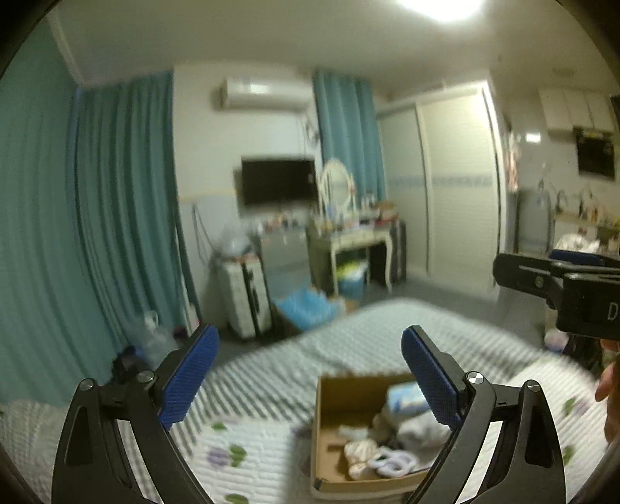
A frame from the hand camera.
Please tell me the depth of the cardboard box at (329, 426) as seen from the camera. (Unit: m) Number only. 0.337
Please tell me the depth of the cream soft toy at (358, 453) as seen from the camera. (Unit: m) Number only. 0.259
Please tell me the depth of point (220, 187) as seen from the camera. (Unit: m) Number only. 1.831
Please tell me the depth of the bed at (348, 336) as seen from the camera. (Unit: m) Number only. 0.604
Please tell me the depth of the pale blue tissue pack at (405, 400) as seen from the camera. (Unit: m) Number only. 0.286
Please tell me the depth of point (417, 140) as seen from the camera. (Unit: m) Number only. 2.109
